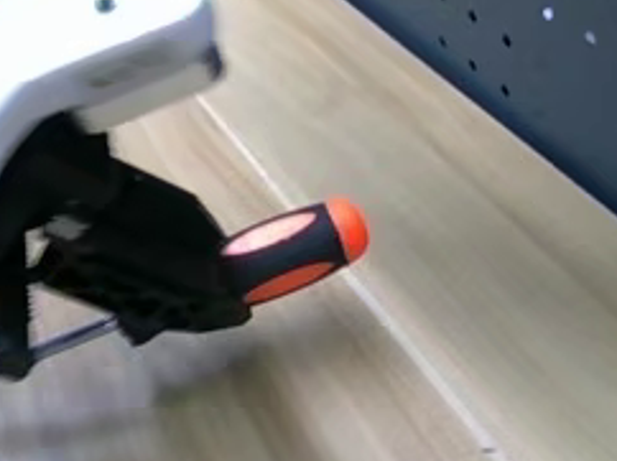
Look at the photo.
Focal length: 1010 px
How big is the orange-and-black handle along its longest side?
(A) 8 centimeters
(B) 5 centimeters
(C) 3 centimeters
B

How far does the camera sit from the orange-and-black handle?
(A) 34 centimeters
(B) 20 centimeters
A

